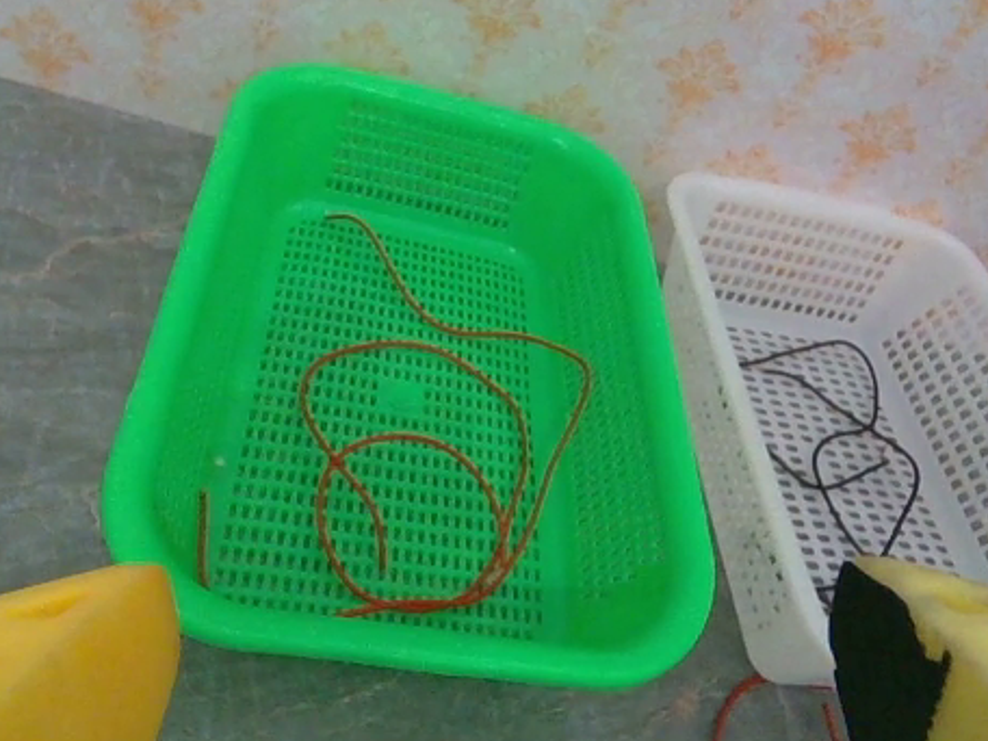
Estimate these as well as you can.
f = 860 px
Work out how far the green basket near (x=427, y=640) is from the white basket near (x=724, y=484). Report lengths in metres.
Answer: 0.231m
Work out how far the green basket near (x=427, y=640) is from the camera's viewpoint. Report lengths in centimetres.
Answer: 32.5cm
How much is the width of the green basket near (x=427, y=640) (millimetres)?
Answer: 266mm
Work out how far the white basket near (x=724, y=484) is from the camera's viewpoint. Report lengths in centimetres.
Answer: 49.0cm
